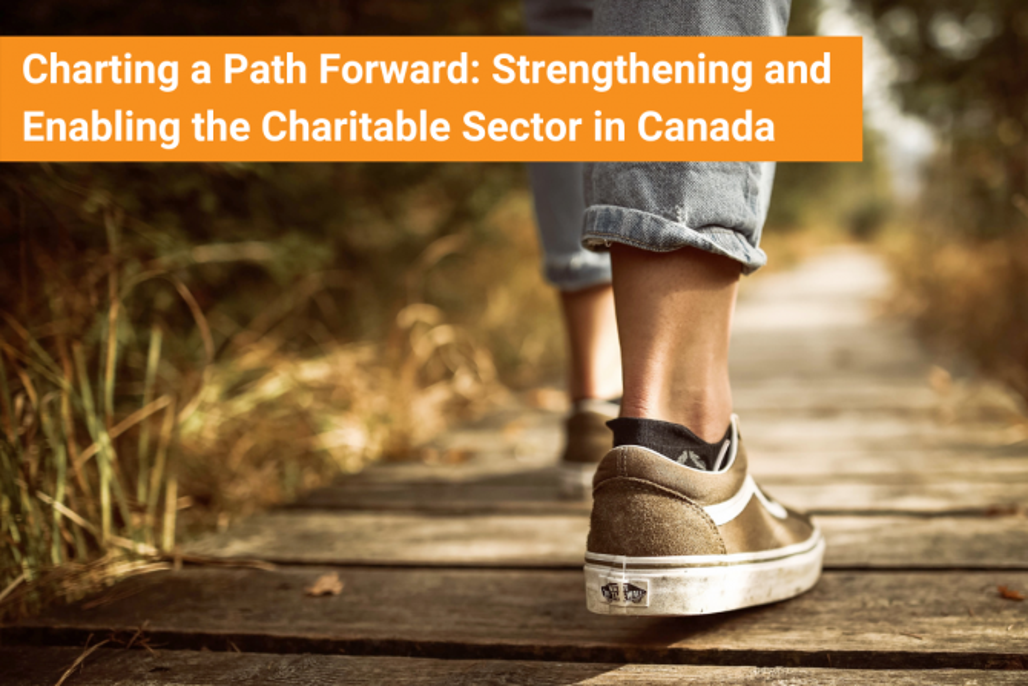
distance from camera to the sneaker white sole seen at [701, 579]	0.66 m
